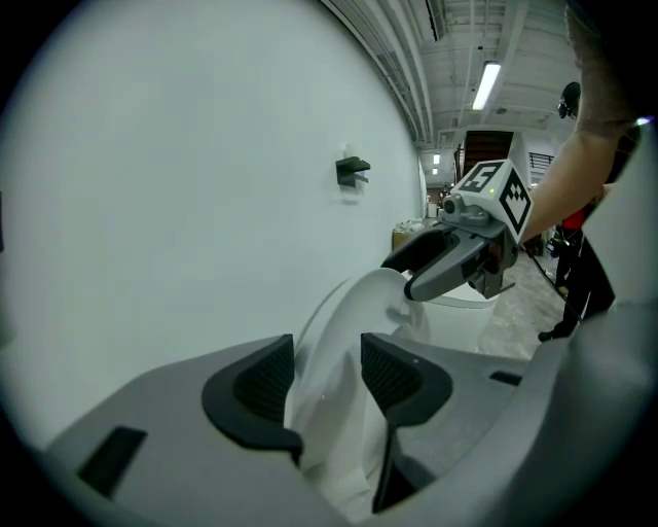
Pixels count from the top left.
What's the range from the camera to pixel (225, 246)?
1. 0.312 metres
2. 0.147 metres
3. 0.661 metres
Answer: 1. 0.312 metres
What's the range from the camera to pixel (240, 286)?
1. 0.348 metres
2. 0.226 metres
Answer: 1. 0.348 metres
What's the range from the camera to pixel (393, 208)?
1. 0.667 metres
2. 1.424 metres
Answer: 2. 1.424 metres
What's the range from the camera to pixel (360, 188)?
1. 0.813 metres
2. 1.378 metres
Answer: 1. 0.813 metres
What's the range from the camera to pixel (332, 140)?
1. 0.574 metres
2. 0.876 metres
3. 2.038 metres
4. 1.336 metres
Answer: 1. 0.574 metres
